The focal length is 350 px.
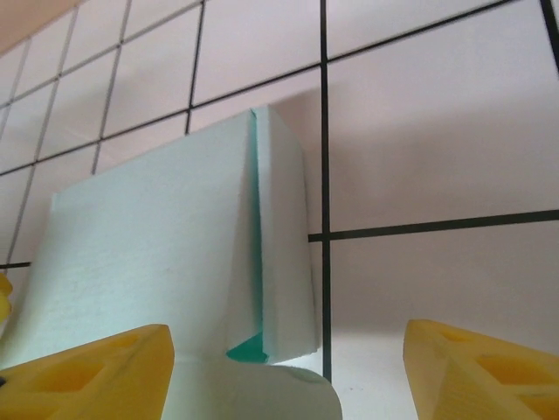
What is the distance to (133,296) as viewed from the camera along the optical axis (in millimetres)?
133

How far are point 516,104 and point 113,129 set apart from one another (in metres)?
0.27

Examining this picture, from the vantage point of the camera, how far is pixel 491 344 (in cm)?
7.4

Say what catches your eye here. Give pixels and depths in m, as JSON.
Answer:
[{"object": "paper box", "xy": [148, 245], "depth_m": 0.143}, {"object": "tiled table", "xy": [437, 132], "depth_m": 0.151}]

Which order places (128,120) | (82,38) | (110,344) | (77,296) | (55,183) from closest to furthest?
(110,344) → (77,296) → (128,120) → (55,183) → (82,38)

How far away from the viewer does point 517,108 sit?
138 mm

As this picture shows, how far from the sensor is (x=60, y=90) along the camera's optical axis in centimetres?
35.1

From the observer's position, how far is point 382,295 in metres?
0.14

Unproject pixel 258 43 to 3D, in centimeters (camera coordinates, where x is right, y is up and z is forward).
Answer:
(-1.3, 11.1, 22.5)

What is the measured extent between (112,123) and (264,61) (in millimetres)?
147

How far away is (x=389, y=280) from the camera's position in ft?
0.47

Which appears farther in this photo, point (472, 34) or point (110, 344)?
point (472, 34)

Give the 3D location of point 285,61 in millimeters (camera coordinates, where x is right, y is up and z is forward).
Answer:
(4, 92, 208)

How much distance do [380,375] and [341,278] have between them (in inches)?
1.62

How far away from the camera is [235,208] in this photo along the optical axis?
12.7cm

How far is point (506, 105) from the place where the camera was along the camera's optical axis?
0.461 ft

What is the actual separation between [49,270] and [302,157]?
14.2 centimetres

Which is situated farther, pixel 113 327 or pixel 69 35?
pixel 69 35
